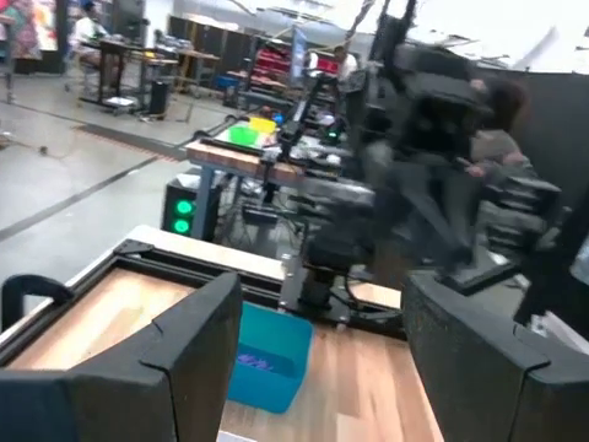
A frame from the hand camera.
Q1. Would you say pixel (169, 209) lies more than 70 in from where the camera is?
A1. yes

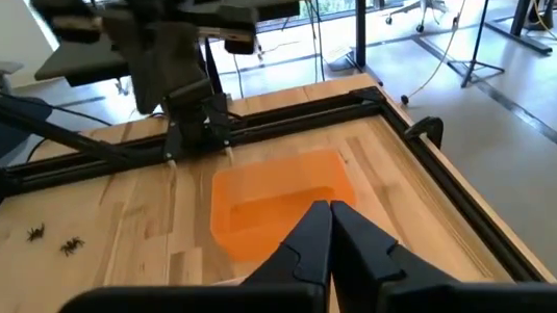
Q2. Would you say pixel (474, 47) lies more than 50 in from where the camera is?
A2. yes

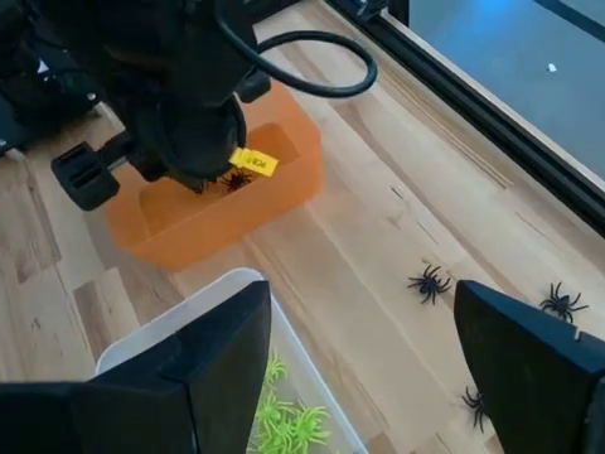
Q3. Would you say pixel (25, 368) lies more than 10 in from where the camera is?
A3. yes

